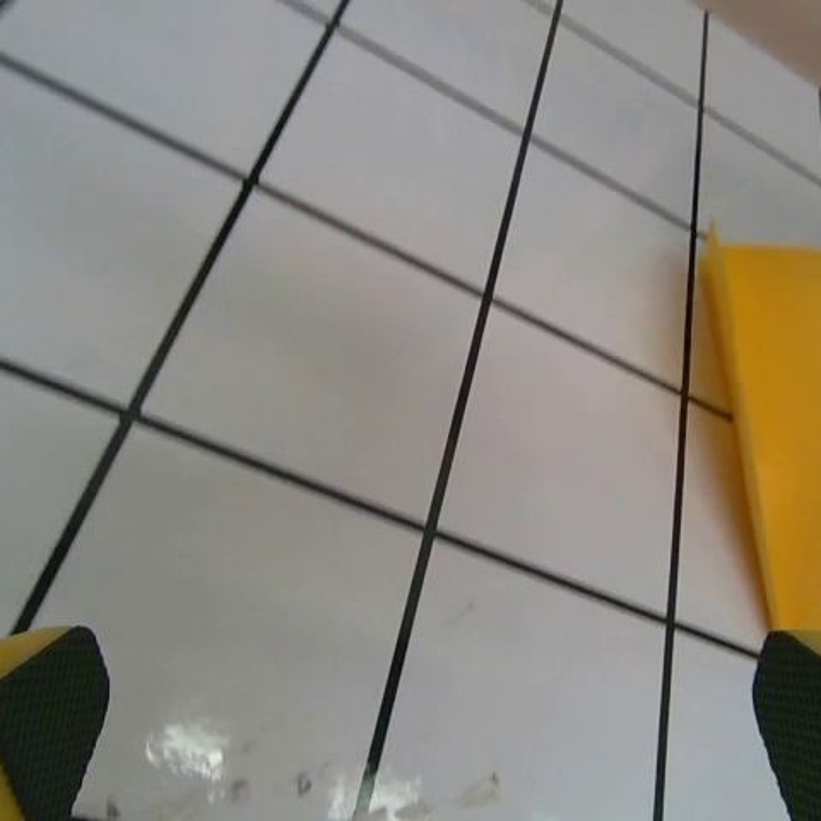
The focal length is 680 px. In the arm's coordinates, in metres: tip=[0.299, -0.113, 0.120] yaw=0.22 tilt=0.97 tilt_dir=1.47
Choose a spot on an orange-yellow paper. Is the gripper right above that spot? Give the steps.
Orange-yellow paper: at (803, 315)
Spot straight below the gripper: (262, 694)
Error right in the image ≈ 0.216 m
Error up in the image ≈ 0.158 m
Image right, in the arm's axes = (cos(yaw), sin(yaw)) = (cos(0.22), sin(0.22)) = (0.976, 0.218)
Image up, in the arm's axes = (-sin(yaw), cos(yaw)) = (-0.218, 0.976)
Move = error right × image right + error up × image up = 0.216 × (0.976, 0.218) + 0.158 × (-0.218, 0.976) = (0.176, 0.201) m
Goal = tip + move = (0.299, -0.113) + (0.176, 0.201) = (0.475, 0.088) m
Length of the move = √(0.176² + 0.201²) = 0.267 m
Lined up (within 0.02 m)? 0.267 ≥ 0.02, so no
